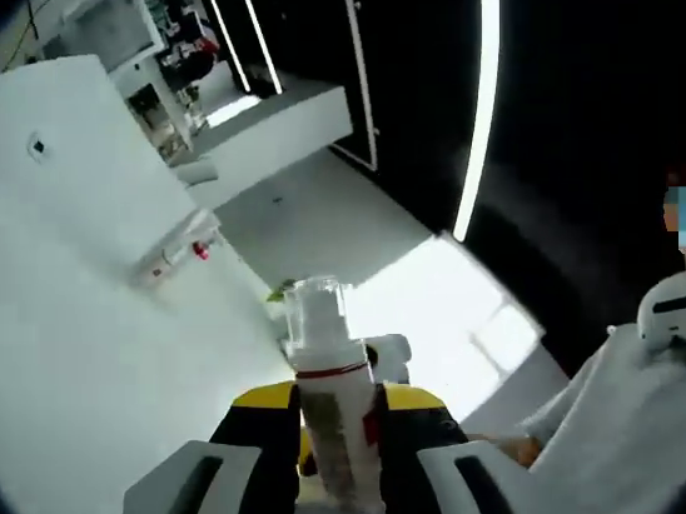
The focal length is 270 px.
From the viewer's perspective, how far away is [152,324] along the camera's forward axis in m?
0.34

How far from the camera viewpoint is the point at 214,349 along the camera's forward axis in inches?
19.82

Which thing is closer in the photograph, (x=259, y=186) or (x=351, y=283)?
(x=351, y=283)

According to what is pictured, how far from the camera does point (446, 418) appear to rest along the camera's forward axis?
0.07m

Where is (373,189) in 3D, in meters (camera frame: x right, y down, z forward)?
(0.411, -0.909, 3.479)

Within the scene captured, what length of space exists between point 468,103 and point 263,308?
7.891 feet

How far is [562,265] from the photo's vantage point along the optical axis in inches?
77.50

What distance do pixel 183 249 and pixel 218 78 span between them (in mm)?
5989

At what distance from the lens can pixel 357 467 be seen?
0.09 metres

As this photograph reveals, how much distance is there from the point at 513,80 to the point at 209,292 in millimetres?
2387

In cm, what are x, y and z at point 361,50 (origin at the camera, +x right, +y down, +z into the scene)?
(19.4, -220.9, 220.4)

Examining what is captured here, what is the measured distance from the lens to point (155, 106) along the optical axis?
8.946 feet

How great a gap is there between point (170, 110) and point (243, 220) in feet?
6.06

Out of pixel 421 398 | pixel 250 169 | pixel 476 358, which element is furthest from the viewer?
pixel 250 169

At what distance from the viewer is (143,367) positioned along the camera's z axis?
0.847 feet

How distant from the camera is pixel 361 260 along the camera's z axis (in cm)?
295.6

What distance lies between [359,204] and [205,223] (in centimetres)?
306.0

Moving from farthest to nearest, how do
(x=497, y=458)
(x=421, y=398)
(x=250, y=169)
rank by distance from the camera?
1. (x=250, y=169)
2. (x=421, y=398)
3. (x=497, y=458)

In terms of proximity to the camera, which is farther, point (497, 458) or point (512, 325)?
point (512, 325)

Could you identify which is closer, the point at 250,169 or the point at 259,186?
the point at 250,169

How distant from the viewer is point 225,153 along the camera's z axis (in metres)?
2.52

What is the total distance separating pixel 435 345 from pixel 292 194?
264.1 centimetres

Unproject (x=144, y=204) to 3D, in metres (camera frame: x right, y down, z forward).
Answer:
(-0.508, -0.138, 0.533)
